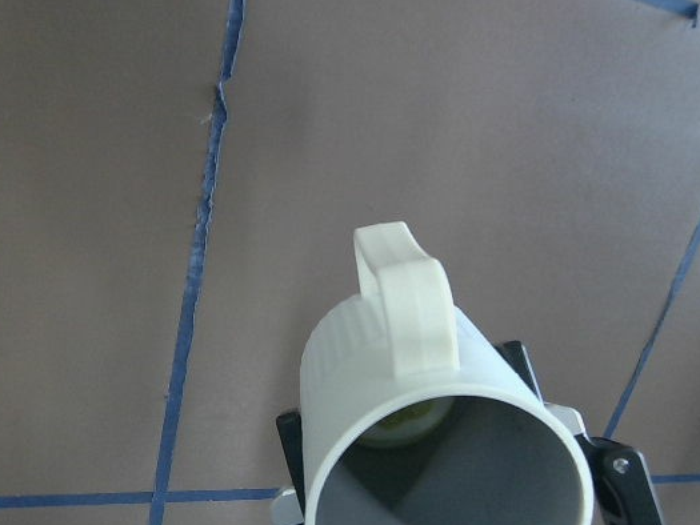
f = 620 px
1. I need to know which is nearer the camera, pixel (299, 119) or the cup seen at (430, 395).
The cup seen at (430, 395) sits closer.
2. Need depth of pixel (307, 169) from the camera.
It's 0.384 meters away.
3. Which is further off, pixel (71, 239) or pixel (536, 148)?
That's pixel (536, 148).
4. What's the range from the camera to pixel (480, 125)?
Estimated at 0.413 meters.
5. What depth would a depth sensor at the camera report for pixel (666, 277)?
Close to 0.520 meters.
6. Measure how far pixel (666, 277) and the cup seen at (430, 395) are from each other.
Close to 0.430 meters.
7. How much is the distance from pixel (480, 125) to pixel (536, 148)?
Around 0.049 meters, point to point.
